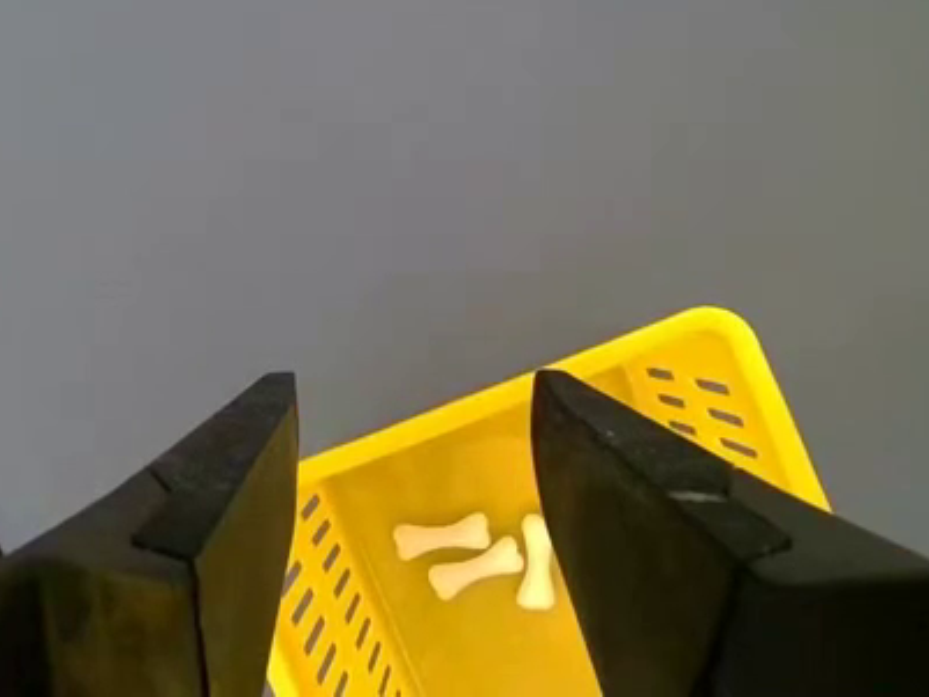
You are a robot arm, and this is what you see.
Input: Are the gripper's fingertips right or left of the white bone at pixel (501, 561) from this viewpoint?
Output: Left.
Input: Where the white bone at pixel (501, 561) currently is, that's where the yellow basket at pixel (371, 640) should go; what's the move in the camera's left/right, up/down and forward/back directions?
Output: Right: 3.5 centimeters, then up: 2.0 centimeters, then forward: 0.3 centimeters.
